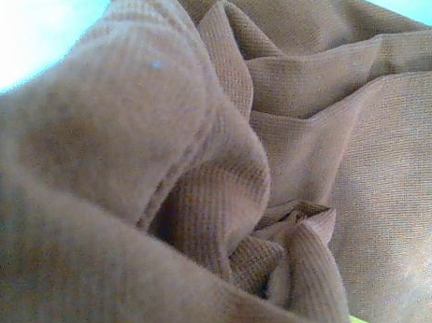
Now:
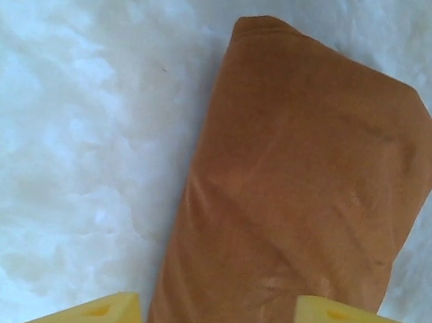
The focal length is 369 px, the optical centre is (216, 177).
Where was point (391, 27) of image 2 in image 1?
out of view
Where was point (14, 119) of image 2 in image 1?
out of view
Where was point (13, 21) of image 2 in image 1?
out of view
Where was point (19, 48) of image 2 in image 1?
out of view
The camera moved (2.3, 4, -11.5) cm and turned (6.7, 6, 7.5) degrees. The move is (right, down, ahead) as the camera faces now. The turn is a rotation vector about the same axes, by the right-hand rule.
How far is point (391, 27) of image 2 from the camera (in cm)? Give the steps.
In image 1: out of view, so can't triangulate
Depth ≈ 31.1 cm
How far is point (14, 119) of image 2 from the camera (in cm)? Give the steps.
In image 1: out of view, so can't triangulate
Depth ≈ 19.0 cm
